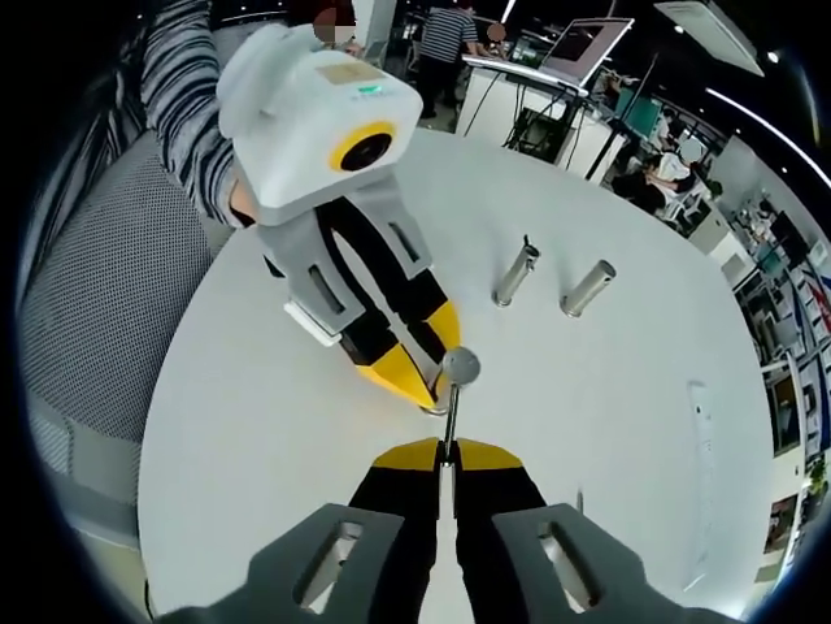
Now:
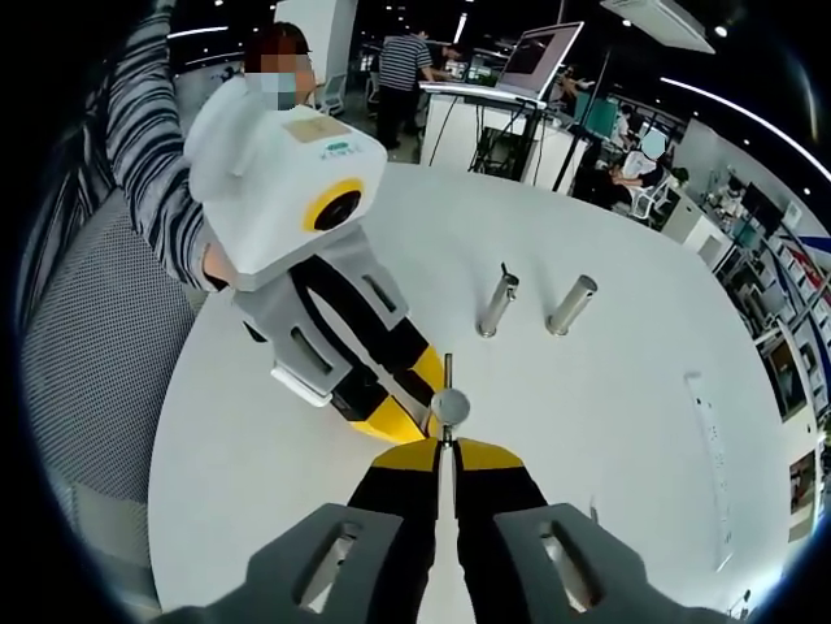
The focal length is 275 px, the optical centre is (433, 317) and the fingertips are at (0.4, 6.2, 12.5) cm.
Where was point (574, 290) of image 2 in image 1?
[592, 273]
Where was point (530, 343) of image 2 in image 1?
[543, 319]
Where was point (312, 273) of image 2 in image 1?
[338, 214]
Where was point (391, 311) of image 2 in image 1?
[414, 260]
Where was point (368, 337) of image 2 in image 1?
[386, 283]
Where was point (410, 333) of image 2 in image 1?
[430, 285]
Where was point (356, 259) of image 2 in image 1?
[384, 205]
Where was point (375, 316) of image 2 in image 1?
[397, 264]
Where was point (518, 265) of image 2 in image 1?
[540, 243]
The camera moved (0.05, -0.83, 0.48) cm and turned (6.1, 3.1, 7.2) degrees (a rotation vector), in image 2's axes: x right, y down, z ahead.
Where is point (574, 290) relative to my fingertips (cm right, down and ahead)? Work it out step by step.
Match in image 1: (592, 273)
Lens distortion: too large to triangulate
Estimated depth: about 21.6 cm
Right of the camera: about 12.3 cm
Down from the camera: about -2.4 cm
From the fingertips = (right, down, depth) - fingertips = (12.3, -2.4, 21.6) - (0.4, 6.2, 12.5) = (11.9, -8.6, 9.1) cm
Is that point where the fingertips would close? no
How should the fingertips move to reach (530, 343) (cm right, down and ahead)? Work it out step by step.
Match in image 1: (543, 319)
Lens distortion: small
With the camera's turn undone = (543, 319) rotated by (-6.1, -3.1, -7.2) degrees = (528, 335)
Parallax in y = 335 - 343 = -8 px, too small to triangulate
Estimated depth: about 23.9 cm
Right of the camera: about 8.9 cm
Down from the camera: about 2.4 cm
From the fingertips = (right, down, depth) - fingertips = (8.9, 2.4, 23.9) - (0.4, 6.2, 12.5) = (8.5, -3.8, 11.4) cm
Is that point where the fingertips would close? no
